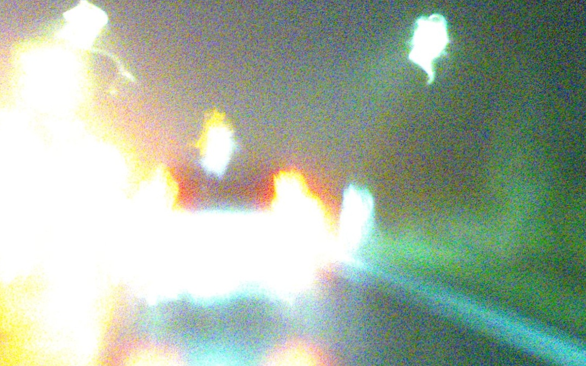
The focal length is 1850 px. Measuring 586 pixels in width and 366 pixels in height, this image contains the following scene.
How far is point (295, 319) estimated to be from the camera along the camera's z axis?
15691mm

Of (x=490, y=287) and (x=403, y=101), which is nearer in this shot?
(x=490, y=287)

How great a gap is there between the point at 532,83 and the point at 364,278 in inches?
628

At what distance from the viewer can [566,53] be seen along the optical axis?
30481mm

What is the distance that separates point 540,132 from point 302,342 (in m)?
15.5

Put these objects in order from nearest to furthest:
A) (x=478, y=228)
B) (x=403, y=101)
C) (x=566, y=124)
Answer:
(x=566, y=124)
(x=478, y=228)
(x=403, y=101)

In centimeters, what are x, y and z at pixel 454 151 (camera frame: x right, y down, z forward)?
(322, -62, 3674)

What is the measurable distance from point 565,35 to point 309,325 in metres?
16.1

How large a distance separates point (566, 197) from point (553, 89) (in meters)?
1.79

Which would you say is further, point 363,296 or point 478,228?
point 478,228

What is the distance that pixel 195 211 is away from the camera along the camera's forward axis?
15647mm

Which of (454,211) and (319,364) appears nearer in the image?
(319,364)

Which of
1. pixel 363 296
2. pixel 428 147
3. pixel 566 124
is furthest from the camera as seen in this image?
pixel 428 147

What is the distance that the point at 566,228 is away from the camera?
97.3 feet

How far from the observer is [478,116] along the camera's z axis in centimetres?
4062

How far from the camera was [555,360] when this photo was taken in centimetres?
1425

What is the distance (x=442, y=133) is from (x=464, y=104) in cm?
84

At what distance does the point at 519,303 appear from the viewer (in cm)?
1935

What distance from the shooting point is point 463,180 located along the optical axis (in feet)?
120

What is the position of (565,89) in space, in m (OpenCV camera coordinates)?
(4.49, -1.53, 30.28)

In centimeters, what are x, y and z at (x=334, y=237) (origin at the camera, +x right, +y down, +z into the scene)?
(36, 47, 1589)

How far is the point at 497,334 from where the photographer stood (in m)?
16.3

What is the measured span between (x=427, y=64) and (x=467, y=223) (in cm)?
845
